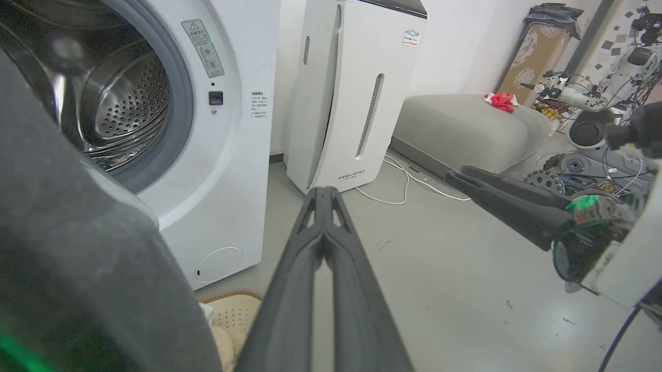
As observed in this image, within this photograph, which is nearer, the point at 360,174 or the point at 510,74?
the point at 360,174

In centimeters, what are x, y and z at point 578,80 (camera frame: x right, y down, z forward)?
(115.1, -45.3, 109.2)

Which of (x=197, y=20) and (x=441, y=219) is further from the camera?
(x=441, y=219)

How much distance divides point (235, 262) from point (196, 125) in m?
0.377

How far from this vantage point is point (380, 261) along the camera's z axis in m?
0.829

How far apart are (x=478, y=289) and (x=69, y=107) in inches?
49.10

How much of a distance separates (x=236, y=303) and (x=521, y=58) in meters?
2.553

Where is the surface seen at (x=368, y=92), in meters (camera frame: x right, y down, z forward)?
(0.135, -0.284, 0.832)

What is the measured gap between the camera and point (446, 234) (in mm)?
996

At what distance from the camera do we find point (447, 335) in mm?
661

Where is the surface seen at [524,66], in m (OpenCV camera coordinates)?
(1.563, -0.895, 1.937)

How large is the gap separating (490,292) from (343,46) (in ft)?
2.886

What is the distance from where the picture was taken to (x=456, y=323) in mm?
693

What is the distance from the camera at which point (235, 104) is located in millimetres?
436

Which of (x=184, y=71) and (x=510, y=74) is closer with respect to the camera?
(x=184, y=71)

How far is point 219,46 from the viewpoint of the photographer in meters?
0.379

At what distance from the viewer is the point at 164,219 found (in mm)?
464

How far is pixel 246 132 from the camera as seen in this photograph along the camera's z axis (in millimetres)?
461

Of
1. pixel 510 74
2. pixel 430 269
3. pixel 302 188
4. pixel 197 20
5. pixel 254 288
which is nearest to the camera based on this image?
pixel 197 20

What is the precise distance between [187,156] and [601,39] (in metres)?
2.893

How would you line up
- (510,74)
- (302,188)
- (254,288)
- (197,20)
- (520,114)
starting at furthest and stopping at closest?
(510,74), (520,114), (302,188), (254,288), (197,20)

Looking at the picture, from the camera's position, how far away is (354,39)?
0.689m

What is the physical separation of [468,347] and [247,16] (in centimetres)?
88.1
